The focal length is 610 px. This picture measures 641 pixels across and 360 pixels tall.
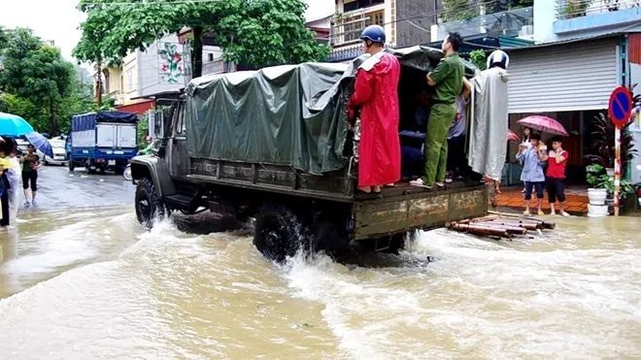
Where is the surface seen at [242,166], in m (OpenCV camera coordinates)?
(-1.04, -0.18, 8.05)

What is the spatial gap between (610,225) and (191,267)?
7550 mm

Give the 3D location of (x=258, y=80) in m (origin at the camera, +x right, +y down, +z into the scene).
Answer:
(-0.79, -1.28, 7.78)

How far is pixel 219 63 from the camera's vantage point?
96.0 ft

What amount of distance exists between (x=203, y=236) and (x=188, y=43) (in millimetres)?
14394

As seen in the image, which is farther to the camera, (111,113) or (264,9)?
(111,113)

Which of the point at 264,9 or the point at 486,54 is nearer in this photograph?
the point at 486,54

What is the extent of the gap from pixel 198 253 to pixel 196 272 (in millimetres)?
1001

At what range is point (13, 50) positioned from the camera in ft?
122

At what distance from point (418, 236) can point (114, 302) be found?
175 inches

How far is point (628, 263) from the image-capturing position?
25.4 feet

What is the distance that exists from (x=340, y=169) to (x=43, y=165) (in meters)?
30.5

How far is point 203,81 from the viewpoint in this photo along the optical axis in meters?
8.97

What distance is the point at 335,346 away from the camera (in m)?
4.94

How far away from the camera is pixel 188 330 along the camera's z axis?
5387 millimetres

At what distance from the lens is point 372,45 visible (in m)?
6.33

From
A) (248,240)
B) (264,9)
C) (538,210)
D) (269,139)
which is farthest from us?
(264,9)

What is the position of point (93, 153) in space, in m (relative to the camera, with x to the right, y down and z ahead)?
(-9.60, -1.11, 25.66)

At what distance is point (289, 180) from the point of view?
7.20m

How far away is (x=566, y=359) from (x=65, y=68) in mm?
40121

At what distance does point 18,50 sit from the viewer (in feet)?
123

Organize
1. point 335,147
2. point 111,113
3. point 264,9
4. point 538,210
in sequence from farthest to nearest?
point 111,113, point 264,9, point 538,210, point 335,147

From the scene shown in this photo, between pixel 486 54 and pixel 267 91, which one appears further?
pixel 486 54
